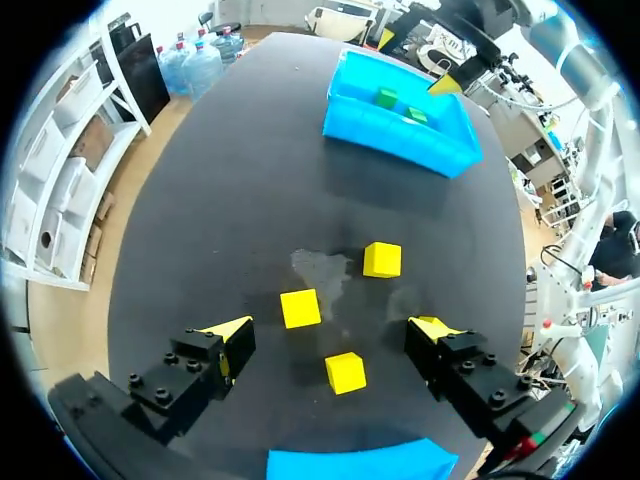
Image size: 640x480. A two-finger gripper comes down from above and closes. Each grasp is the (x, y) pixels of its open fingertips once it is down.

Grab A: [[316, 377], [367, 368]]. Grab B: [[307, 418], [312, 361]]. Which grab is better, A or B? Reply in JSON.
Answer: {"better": "A", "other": "misses"}

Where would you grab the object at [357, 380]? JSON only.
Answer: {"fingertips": [[317, 375], [366, 363]]}

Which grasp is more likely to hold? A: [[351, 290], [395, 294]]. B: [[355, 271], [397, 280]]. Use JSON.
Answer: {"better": "B", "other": "misses"}

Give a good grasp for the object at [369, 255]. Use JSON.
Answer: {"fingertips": [[356, 280], [391, 240]]}

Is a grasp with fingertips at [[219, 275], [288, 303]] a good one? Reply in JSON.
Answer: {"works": false, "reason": "finger_hits_object"}

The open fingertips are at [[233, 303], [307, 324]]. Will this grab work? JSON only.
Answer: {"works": false, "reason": "finger_hits_object"}

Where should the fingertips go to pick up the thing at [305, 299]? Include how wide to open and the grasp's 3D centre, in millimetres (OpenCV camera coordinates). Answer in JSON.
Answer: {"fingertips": [[271, 311], [325, 303]], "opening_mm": 52, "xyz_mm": [-29, 60, 192]}

